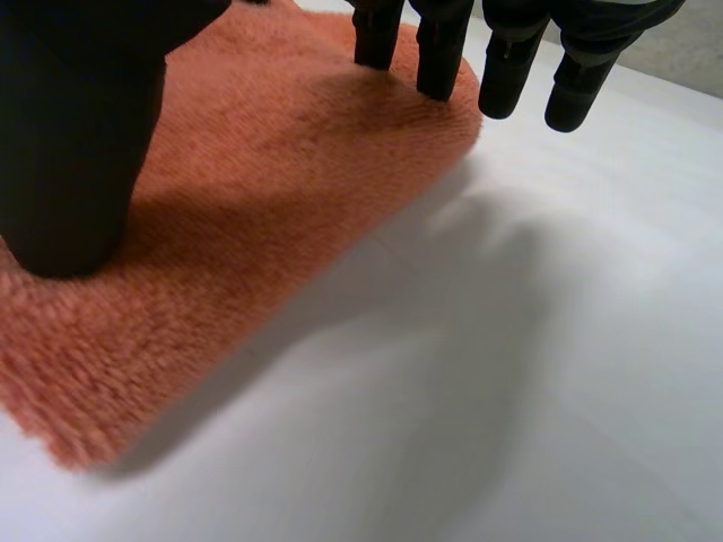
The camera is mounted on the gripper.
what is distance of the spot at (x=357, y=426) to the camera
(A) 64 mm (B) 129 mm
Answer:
B
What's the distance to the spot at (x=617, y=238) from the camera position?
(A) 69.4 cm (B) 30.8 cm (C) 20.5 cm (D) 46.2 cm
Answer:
C
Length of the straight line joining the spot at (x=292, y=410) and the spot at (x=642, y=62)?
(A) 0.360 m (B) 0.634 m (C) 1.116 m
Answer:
B
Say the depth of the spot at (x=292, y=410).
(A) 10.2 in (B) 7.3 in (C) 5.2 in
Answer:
C
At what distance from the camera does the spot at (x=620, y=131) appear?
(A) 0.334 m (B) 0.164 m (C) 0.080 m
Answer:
A
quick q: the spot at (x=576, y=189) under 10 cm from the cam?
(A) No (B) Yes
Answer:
A
